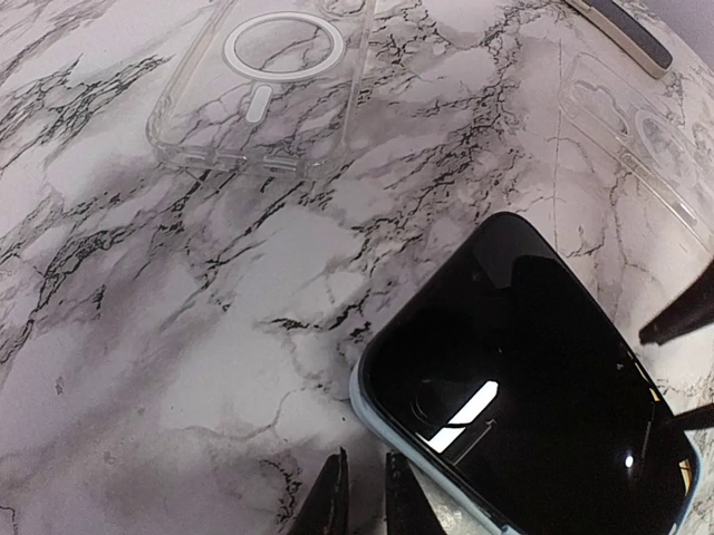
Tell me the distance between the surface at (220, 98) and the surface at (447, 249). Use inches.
4.2 inches
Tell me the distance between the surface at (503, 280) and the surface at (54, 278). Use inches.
5.7 inches
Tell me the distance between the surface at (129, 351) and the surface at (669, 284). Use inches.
8.9 inches
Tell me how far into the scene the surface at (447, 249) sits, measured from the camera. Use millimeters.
126 millimeters
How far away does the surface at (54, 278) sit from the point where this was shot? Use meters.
0.099 meters
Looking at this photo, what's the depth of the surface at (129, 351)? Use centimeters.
9.7 centimeters
